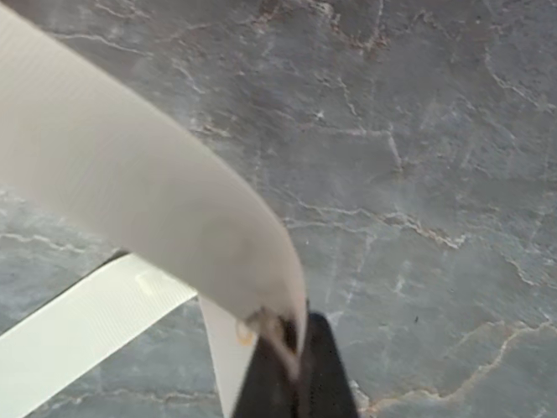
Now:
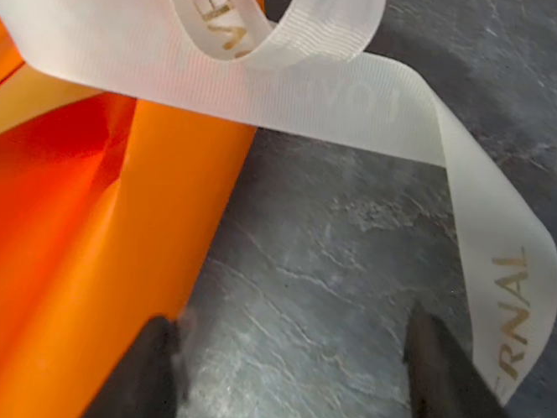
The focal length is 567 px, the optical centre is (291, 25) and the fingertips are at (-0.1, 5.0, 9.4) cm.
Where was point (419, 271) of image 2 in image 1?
[208, 7]
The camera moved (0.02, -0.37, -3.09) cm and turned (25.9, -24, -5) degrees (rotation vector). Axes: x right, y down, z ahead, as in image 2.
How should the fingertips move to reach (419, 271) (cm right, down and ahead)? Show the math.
Match in image 1: (208, 7)
Lens distortion: small
Corrected for the turn = (208, 7) rotated by (-25.9, 24, 5) degrees = (447, 289)
Shift in x = 447 - 419 = 28 px
Pixels from centre = 447 - 291 = 156 px
Depth = (focal length * move right - pixels from centre * move ahead) / shift = (567 * 0.02 - 156 * (-3.09)) / 28 = (11.34 - (-482.04)) / 28 = 493.38 / 28 = 17.6 cm
Right of the camera ≈ 4.0 cm
Down from the camera ≈ 7.2 cm
Offset = (right, down, depth) - fingertips = (4.0, 7.2, 17.6) - (-0.1, 5.0, 9.4) = (4.1, 2.2, 8.2) cm
If I closed now, would that point be between the fingertips? no
